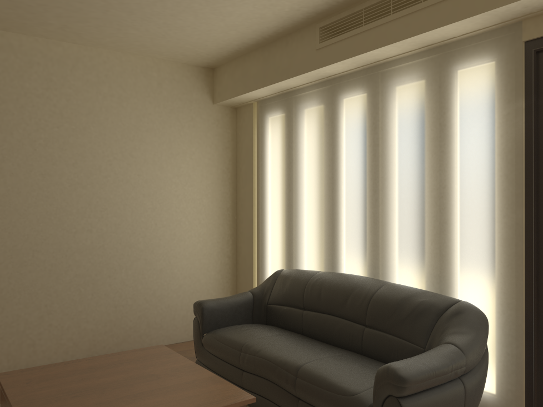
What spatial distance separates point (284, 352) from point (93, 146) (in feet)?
9.03

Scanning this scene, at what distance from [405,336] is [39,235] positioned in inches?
129

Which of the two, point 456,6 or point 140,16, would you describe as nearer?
point 456,6

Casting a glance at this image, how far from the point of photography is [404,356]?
3.15 meters

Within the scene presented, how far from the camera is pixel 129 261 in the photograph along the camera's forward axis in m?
4.95

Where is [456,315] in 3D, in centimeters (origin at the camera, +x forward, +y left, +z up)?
(303, -113, -69)

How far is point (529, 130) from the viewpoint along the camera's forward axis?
299cm

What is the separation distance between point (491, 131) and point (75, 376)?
9.67 ft

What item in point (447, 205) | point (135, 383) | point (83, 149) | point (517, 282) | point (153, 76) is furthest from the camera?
point (153, 76)

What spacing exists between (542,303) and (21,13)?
427cm

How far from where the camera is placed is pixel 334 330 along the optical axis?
3674 mm

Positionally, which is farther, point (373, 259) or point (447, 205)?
point (373, 259)

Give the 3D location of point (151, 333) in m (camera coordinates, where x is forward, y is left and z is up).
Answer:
(5.08, 1.24, -1.34)

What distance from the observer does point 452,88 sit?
11.1ft

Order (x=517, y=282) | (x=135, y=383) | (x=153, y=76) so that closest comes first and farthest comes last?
(x=135, y=383), (x=517, y=282), (x=153, y=76)

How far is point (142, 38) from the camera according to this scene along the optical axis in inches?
177

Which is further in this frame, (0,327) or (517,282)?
(0,327)

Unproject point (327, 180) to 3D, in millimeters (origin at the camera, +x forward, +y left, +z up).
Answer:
(4412, -497, 204)

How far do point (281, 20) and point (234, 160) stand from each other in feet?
6.42

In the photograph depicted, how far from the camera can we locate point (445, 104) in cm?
343

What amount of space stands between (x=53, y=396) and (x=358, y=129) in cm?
291

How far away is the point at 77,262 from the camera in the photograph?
4654mm

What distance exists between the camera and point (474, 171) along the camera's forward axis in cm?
326
